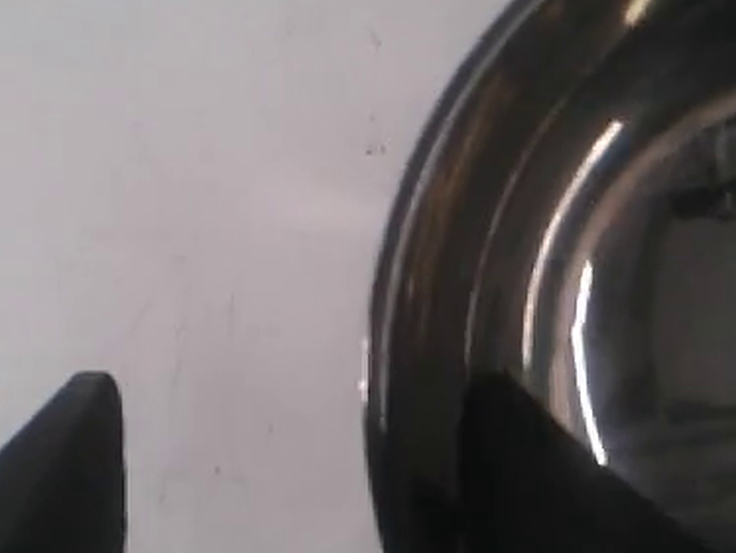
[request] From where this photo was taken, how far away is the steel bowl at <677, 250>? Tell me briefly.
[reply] The steel bowl at <677, 250> lies at roughly 0.143 m from the camera.
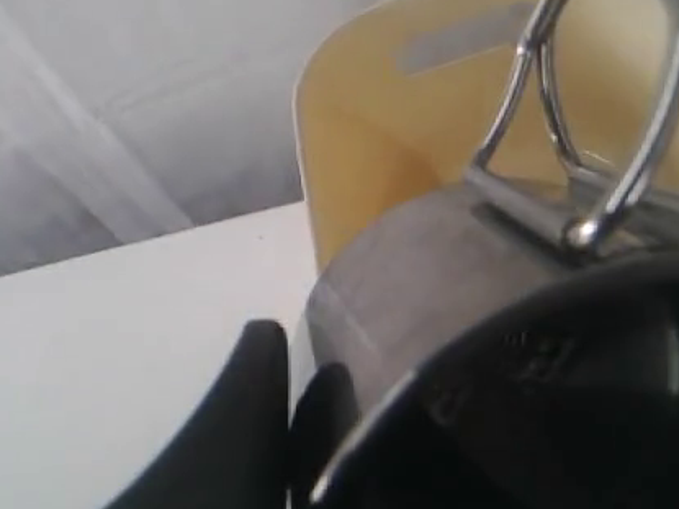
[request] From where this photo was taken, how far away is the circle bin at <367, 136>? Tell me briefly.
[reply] The circle bin at <367, 136> lies at roughly 0.423 m from the camera.
